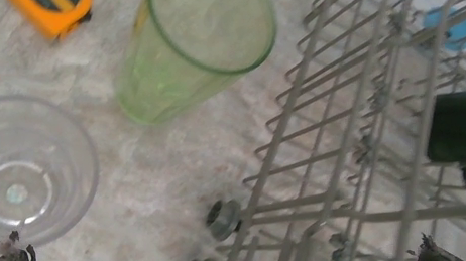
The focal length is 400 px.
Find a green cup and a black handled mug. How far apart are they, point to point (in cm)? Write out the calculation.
Green cup: at (204, 26), depth ≈ 27.4 cm
Black handled mug: at (462, 132), depth ≈ 38.3 cm
Offset in the image plane ≈ 25.9 cm
Depth offset = 38.3 − 27.4 = 10.9 cm
Straight-line distance = √(offset in the image plane² + depth offset²) = √(25.9² + 10.9²) = 28.1 cm
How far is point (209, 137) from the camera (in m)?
0.365
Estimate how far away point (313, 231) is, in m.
0.201
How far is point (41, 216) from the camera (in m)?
0.283
